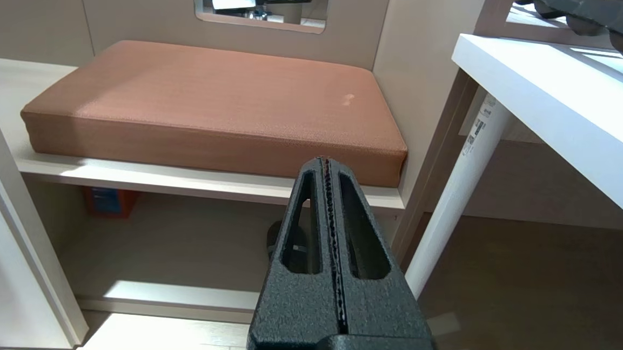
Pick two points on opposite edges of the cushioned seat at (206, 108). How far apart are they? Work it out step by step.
True size ≈ 64.7 cm
Endpoints: (43, 92), (397, 128)
Apparent size = √((397 - 43)² + (128 - 92)²) = 356 px
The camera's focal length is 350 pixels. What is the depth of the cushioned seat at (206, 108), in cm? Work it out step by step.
Depth = focal length · true size / apparent size = 350 · 64.7 / 356 = 63.6 cm
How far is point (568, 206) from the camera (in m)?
1.27
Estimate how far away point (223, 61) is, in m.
0.83
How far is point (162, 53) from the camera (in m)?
0.82
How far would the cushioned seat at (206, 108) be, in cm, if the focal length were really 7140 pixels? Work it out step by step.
Depth = focal length · true size / apparent size = 7140 · 64.7 / 356 = 1297.6 cm
